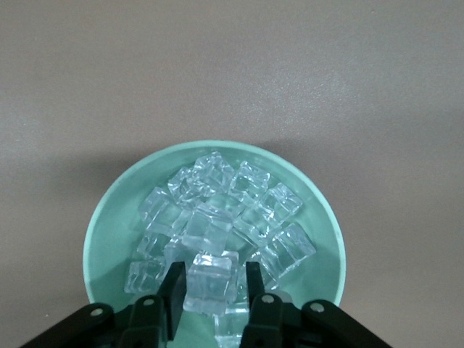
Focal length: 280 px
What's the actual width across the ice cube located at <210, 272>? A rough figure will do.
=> ~2 cm.
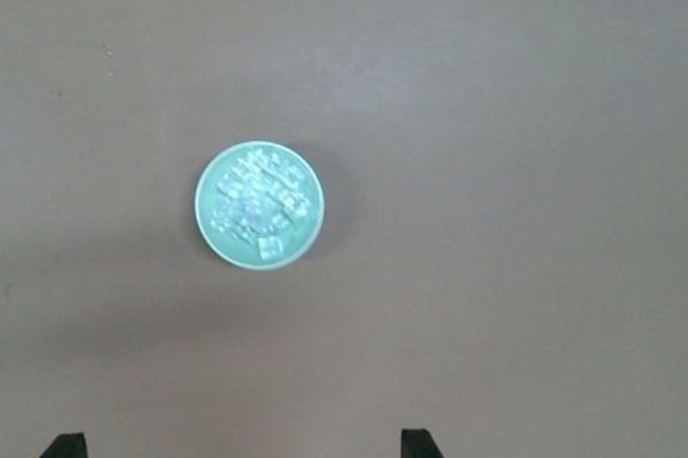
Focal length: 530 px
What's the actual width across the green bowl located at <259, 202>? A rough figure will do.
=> ~14 cm.
